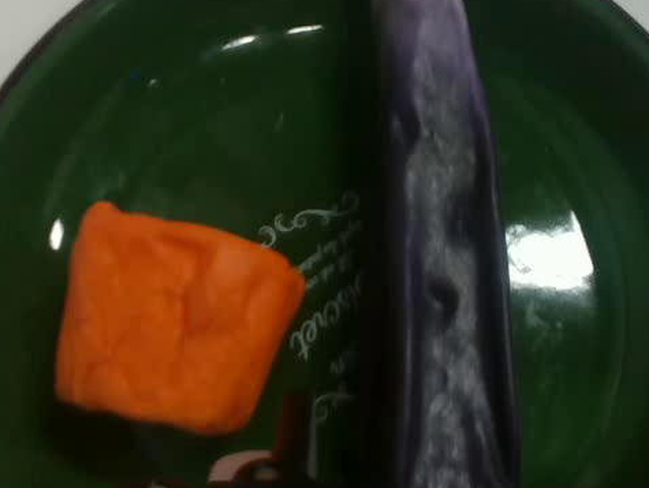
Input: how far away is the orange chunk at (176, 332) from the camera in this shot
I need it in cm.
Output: 19 centimeters
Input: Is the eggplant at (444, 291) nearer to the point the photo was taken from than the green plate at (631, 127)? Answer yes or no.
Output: yes
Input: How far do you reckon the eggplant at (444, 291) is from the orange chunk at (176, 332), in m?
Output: 0.07 meters
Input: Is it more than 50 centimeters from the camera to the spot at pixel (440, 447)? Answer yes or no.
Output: no
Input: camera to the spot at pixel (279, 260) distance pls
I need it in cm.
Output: 20 centimeters
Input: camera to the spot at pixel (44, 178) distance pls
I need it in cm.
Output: 24 centimeters
